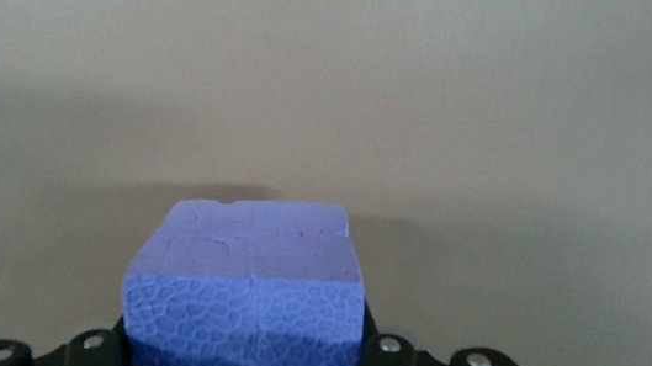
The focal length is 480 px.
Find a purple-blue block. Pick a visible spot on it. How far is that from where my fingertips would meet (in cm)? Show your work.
Where the fingertips would meet: pixel (254, 314), depth ≈ 16.4 cm
Purple-blue block: pixel (244, 291), depth ≈ 11.0 cm
Ahead = object depth − fingertip depth = 11.0 − 16.4 = -5.4 cm
Right of the fingertips ≈ 0.1 cm
Down from the fingertips ≈ -2.6 cm
Straight-line distance = √(ahead² + right² + down²) = √((-5.4)² + 0.1² + (-2.6)²) = 6.0 cm
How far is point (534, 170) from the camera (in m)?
0.221
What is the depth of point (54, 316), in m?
0.226
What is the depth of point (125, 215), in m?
0.219
